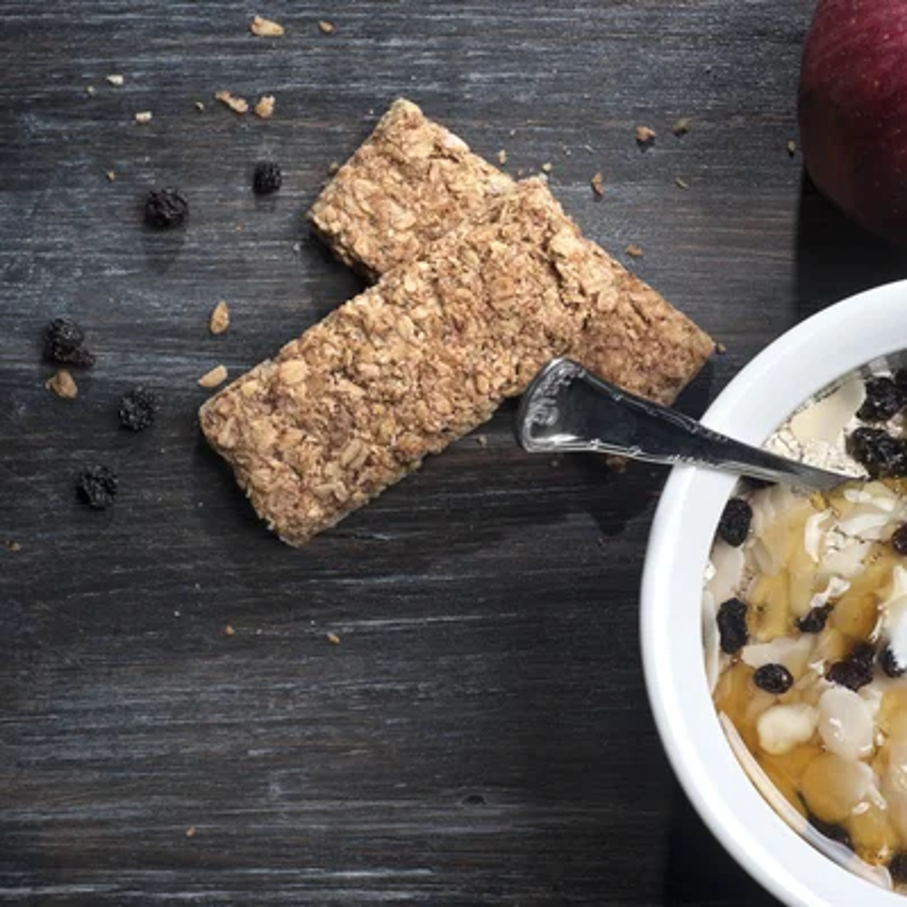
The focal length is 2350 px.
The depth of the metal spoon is 44.6 centimetres.
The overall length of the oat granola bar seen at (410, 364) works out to 8.4 centimetres.
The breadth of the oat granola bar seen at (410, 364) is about 3.4 centimetres.
